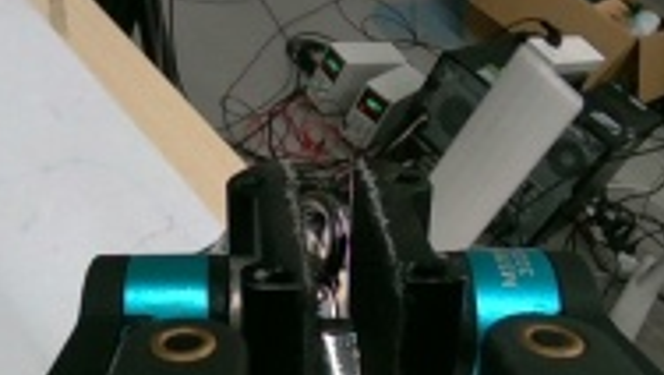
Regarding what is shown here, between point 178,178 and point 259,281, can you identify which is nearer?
point 259,281

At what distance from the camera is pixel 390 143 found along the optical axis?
5.552ft

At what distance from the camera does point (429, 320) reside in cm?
8.8

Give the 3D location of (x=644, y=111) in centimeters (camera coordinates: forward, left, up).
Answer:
(185.4, -70.9, 16.8)

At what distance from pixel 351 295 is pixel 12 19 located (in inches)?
20.05

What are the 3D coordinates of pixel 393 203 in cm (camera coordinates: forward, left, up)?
(10.7, -0.8, -0.2)

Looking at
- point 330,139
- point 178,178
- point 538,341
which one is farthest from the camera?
point 330,139

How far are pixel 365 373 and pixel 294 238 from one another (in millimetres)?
21

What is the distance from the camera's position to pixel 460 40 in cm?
265.6

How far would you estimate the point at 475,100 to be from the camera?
5.156 ft

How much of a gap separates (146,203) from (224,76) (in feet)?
4.869

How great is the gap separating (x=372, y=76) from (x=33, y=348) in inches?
62.33

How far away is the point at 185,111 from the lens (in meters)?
0.584

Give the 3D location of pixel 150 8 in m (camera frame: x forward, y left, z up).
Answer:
(1.431, 0.338, 0.327)

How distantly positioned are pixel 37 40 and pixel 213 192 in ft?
0.564

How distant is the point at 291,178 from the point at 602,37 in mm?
2471

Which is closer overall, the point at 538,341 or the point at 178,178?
the point at 538,341

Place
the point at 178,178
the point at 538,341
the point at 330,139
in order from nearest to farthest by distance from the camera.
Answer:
the point at 538,341 < the point at 178,178 < the point at 330,139

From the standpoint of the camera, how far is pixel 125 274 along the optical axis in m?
0.093

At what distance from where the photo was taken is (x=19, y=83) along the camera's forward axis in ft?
1.642

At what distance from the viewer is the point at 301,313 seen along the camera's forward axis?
8.8 centimetres

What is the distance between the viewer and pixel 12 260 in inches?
15.42
